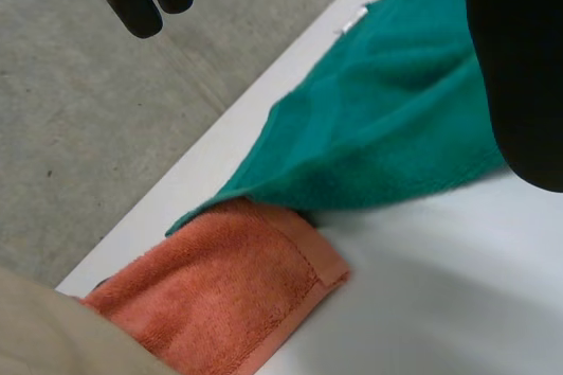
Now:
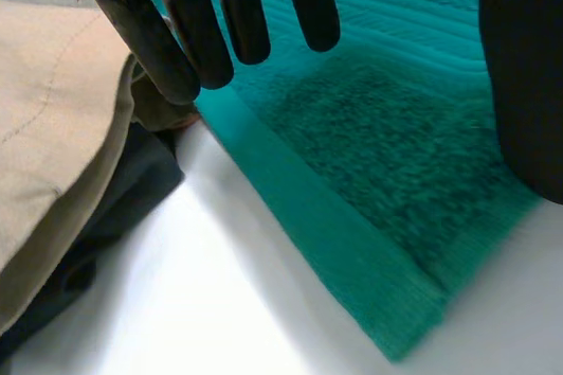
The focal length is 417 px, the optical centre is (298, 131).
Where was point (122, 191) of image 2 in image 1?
out of view
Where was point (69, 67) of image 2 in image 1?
out of view
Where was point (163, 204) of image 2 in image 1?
out of view
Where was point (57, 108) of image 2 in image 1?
out of view
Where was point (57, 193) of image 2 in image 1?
out of view
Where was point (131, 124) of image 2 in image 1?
out of view
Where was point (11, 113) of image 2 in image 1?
out of view
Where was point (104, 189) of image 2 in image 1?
out of view
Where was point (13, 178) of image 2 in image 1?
out of view
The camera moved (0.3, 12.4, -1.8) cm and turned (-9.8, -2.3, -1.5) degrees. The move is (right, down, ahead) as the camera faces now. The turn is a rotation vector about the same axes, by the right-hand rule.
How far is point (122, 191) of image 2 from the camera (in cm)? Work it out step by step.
Same point in image 1: out of view, so can't triangulate
Depth by eye ≈ 18.1 cm
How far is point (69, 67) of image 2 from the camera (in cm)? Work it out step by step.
Same point in image 1: out of view, so can't triangulate
Depth by eye ≈ 17.7 cm
